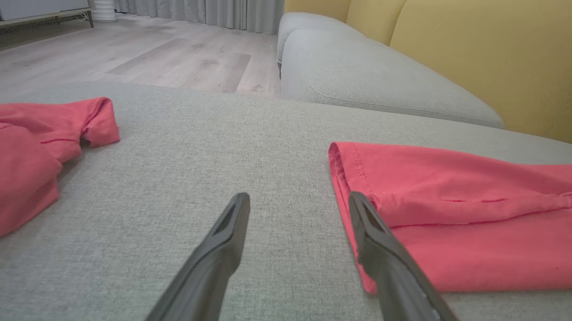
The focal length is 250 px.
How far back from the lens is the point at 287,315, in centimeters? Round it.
12 cm
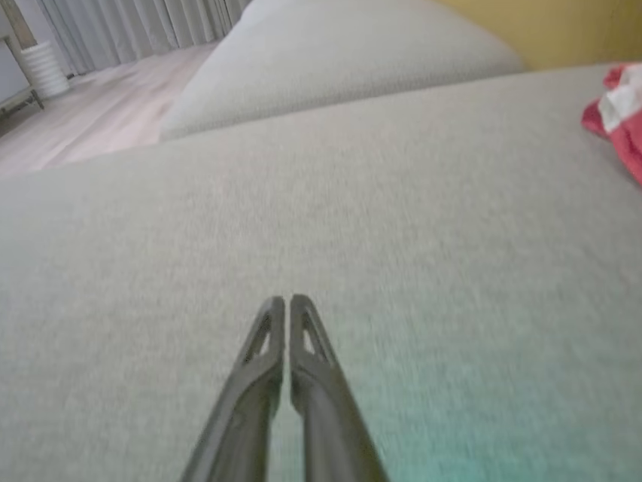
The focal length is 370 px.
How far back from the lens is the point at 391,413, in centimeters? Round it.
12 cm
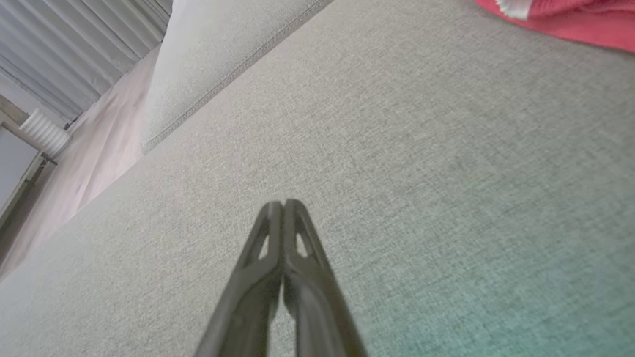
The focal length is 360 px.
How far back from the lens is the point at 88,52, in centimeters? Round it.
323 cm
